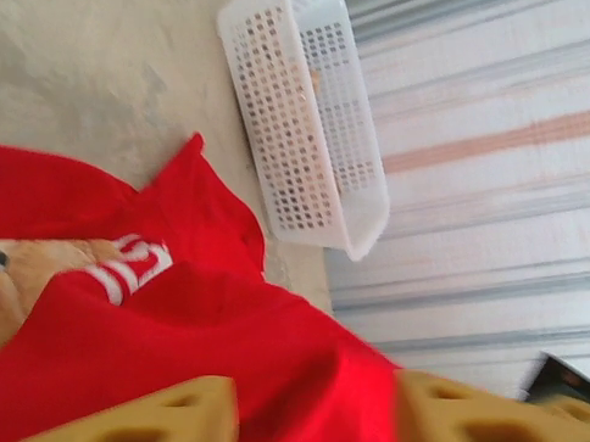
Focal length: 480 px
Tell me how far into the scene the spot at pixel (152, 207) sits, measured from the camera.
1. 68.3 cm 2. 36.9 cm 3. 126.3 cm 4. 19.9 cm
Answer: 2
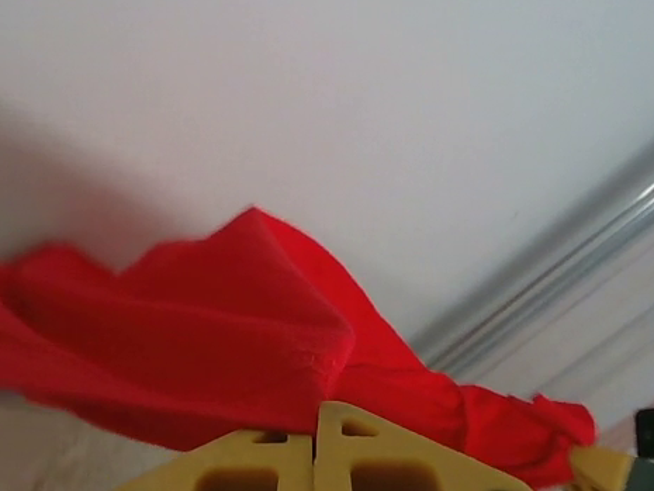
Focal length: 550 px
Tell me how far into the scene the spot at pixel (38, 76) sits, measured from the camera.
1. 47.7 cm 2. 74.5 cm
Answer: 1
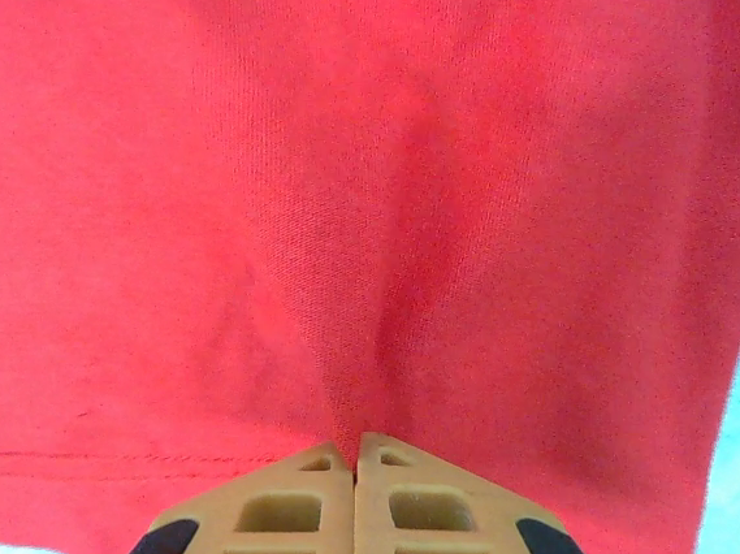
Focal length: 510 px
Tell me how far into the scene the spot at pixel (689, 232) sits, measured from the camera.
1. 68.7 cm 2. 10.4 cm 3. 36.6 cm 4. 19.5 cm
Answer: 2
